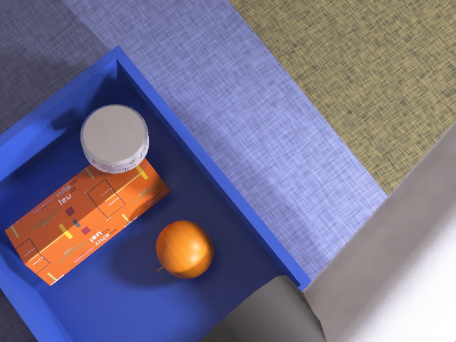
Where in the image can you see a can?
(115, 138)

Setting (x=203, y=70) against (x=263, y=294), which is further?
(x=203, y=70)

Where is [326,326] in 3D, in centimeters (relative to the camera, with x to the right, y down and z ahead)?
(5.2, 8.2, 46.9)

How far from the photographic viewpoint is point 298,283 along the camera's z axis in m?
1.07

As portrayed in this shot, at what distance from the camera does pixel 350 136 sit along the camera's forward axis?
6.441ft

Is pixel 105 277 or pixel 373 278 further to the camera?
pixel 105 277

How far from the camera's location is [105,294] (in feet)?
3.91

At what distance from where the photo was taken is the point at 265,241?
1.07 meters

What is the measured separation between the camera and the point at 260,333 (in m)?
0.45

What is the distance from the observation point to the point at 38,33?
1.30 meters

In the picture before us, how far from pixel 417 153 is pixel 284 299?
1.52 metres

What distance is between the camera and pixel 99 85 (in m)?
1.18

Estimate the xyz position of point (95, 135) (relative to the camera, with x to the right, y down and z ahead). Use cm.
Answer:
(-16.6, -4.4, 111.9)

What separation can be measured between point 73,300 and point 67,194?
147 millimetres

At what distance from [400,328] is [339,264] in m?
0.05

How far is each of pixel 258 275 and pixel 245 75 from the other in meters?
0.28

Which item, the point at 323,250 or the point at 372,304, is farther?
the point at 323,250

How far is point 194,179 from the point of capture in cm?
121.8
